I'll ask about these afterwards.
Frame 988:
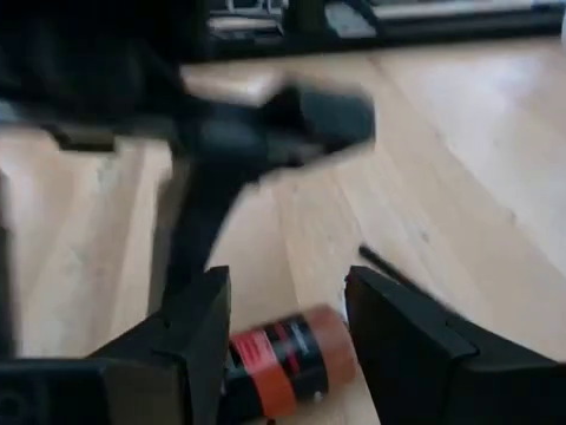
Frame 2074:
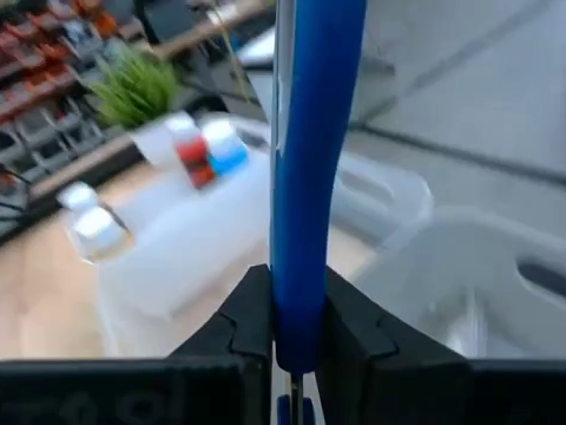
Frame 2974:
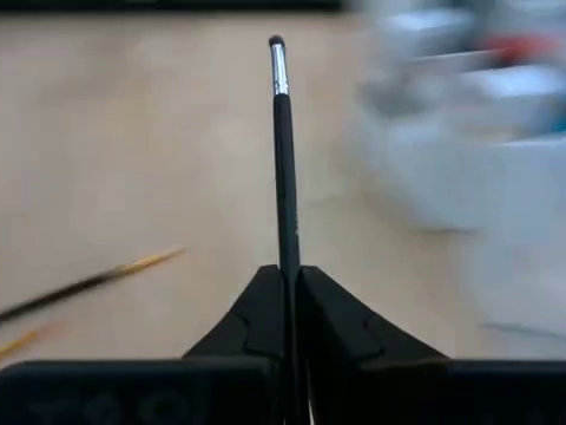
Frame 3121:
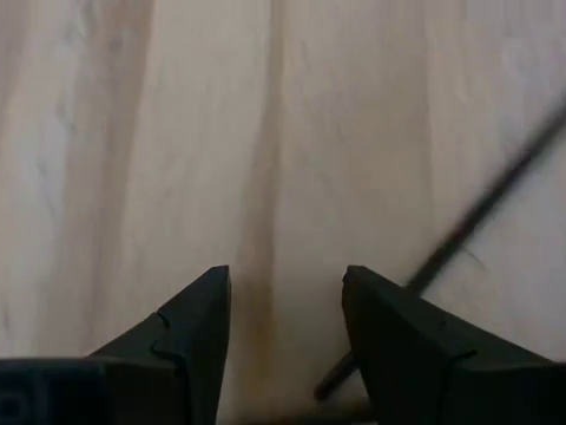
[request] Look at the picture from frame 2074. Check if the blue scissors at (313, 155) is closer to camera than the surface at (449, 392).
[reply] No.
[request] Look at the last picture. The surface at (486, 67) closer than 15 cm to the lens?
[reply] Yes.
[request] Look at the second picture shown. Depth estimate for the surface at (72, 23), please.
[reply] Its depth is about 173.4 cm.
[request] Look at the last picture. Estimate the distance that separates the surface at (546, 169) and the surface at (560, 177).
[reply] The distance is about 0.4 cm.
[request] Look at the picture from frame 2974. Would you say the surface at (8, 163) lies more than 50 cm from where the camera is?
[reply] No.
